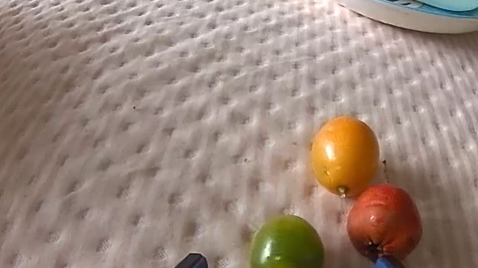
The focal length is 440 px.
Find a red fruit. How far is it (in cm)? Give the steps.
Pixel: (383, 229)
Edge pixels: (346, 219), (421, 224)
Apparent span = √((421 − 346)² + (224 − 219)²) = 75 px
Actual span ≈ 3.0 cm
Distance = focal length × actual span ÷ apparent span = 440 × 3.0 ÷ 75 = 17.6 cm
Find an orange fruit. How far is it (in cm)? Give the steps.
Pixel: (345, 154)
Edge pixels: (329, 192), (361, 121)
Apparent span = √((361 − 329)² + (192 − 121)²) = 78 px
Actual span ≈ 3.5 cm
Distance = focal length × actual span ÷ apparent span = 440 × 3.5 ÷ 78 = 19.7 cm
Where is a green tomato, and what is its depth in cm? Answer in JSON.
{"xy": [286, 257], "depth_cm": 15.3}
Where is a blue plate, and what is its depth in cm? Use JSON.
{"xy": [411, 14], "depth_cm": 30.2}
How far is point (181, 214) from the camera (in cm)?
18.7
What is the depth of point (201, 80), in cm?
26.0
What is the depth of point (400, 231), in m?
0.16
